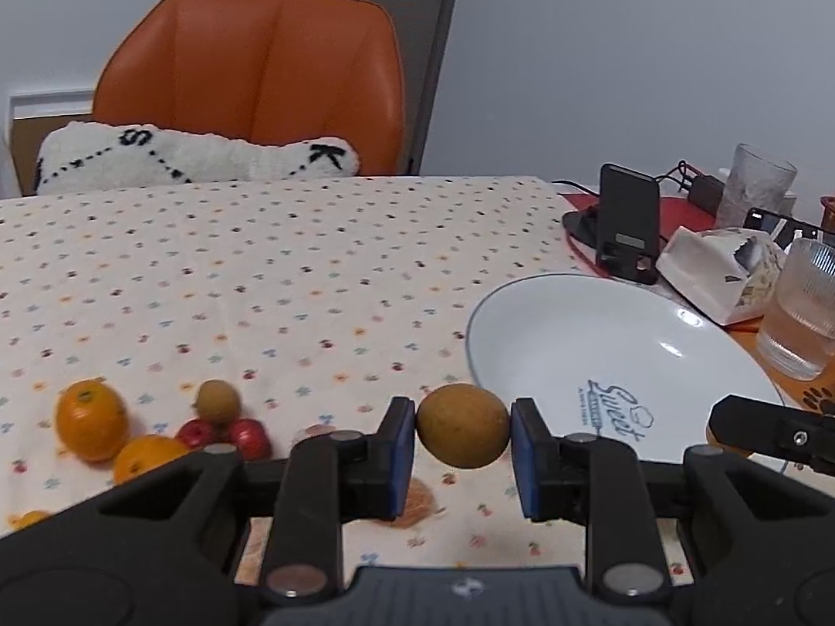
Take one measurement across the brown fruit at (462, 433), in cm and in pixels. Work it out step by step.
Real span ≈ 2.3 cm
Edges: (462, 384), (462, 468)
Span in the image = 468 − 384 = 84 px
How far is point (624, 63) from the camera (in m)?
1.153
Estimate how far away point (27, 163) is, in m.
1.248
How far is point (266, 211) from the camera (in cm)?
47.1
